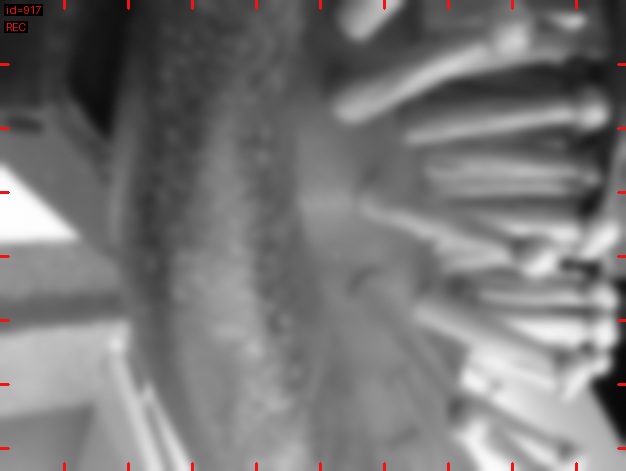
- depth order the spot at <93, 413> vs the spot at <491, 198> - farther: spot at <93, 413>
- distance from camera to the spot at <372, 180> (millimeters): 87
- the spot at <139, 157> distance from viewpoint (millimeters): 74
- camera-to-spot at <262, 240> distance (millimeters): 73
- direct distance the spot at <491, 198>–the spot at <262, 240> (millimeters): 30
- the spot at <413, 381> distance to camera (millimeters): 92
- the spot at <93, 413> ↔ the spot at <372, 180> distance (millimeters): 1602
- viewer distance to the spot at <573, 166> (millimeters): 91
